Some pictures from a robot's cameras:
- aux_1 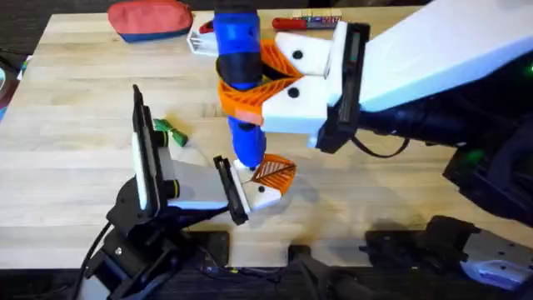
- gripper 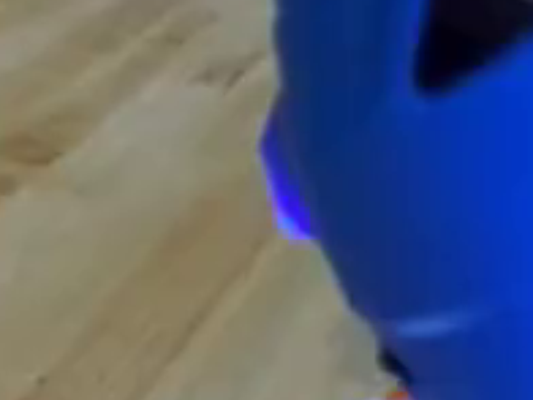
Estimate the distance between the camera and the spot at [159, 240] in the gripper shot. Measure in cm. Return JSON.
{"value_cm": 50.4}

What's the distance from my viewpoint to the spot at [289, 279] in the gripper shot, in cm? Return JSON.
{"value_cm": 48.3}

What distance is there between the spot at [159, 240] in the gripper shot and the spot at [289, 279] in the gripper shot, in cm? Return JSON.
{"value_cm": 7.1}

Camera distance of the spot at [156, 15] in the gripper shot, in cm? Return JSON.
{"value_cm": 75.6}

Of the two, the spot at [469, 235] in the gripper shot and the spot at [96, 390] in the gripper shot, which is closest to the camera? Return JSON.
{"value": "spot at [469, 235] in the gripper shot"}

